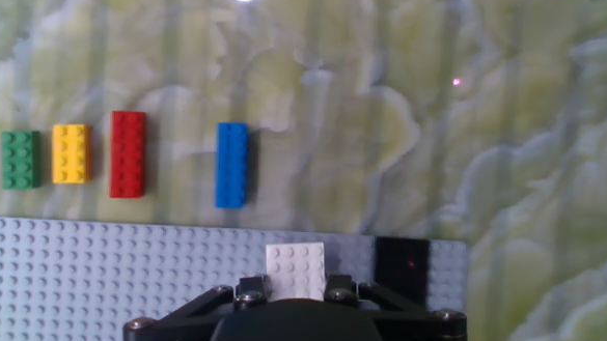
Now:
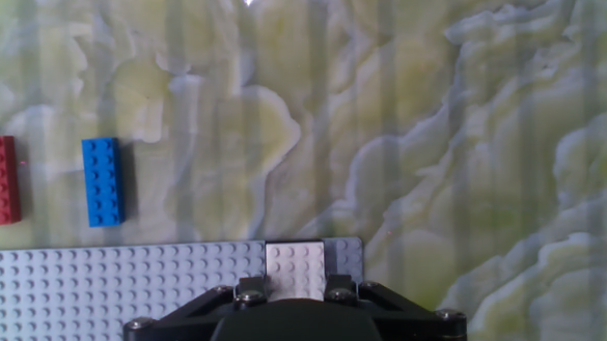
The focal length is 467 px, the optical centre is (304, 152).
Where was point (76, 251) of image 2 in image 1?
[195, 229]
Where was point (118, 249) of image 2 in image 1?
[236, 231]
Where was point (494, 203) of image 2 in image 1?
[595, 221]
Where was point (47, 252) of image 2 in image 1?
[166, 228]
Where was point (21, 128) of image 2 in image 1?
[155, 105]
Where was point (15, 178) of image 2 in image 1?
[144, 154]
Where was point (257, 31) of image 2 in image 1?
[390, 33]
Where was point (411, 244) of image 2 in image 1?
[513, 252]
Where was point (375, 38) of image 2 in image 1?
[503, 51]
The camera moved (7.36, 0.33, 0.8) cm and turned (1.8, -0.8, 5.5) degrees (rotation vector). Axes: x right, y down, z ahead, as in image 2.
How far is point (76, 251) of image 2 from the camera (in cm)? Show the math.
Same point in image 1: (195, 229)
Lens distortion: small
With the camera's turn undone = (195, 229) rotated by (-1.8, 0.8, -5.5) degrees = (210, 254)
Disparity in x = 210 − 76 = 134 px
Pixels from centre = 210 − 304 = -94 px
Depth = (focal length × move right − pixels from centre × move ahead) / disparity = (467 × 7.36 − (-94) × 0.8) / 134 = (3437.12 − (-75.2)) / 134 = 3512.32 / 134 = 26.2 cm
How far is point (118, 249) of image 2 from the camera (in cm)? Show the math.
Same point in image 1: (236, 231)
Lens distortion: small
With the camera's turn undone = (236, 231) rotated by (-1.8, 0.8, -5.5) degrees = (251, 252)
Disparity in x = 251 − 118 = 133 px
Pixels from centre = 251 − 304 = -53 px
Depth = (focal length × move right − pixels from centre × move ahead) / disparity = (467 × 7.36 − (-53) × 0.8) / 133 = (3437.12 − (-42.4)) / 133 = 3479.52 / 133 = 26.2 cm
